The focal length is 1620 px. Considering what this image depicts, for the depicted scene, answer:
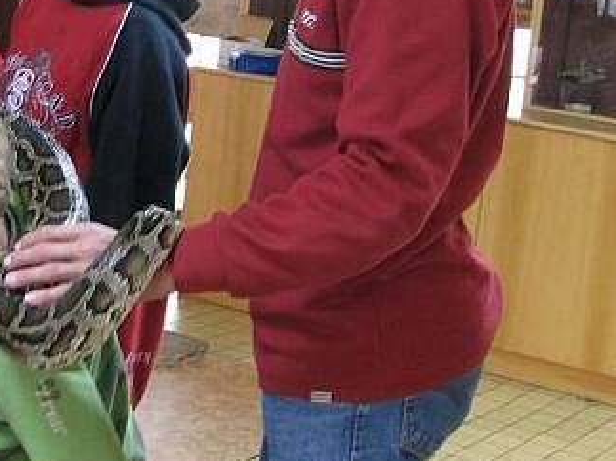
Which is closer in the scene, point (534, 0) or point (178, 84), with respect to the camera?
point (178, 84)

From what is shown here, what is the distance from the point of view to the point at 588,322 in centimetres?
587

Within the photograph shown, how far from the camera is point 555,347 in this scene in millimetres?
5941

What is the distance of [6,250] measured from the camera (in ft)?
6.80

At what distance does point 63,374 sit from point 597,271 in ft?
13.4

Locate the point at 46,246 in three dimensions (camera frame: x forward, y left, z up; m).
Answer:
(1.89, 0.31, -0.02)

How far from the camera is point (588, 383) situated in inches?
234

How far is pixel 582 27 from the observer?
6.21 m

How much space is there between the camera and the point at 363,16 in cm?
188

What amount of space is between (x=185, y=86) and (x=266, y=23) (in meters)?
4.12

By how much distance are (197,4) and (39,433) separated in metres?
1.12

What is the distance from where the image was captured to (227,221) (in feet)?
6.36

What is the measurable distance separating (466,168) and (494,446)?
3.23 meters

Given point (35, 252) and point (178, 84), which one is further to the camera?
point (178, 84)

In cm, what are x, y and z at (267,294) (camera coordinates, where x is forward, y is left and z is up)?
(197, 5, -8)

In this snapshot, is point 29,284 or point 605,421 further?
point 605,421

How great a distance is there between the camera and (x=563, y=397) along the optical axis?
5.91m

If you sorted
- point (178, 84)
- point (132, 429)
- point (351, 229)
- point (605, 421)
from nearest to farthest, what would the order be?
1. point (351, 229)
2. point (132, 429)
3. point (178, 84)
4. point (605, 421)

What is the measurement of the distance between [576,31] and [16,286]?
459 centimetres

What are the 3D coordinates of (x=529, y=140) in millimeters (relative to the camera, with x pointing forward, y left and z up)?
(5961, -794, 329)

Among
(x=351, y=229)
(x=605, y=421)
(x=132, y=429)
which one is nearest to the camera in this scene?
(x=351, y=229)

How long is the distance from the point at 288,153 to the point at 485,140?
0.25 metres

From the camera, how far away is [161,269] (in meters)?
1.96
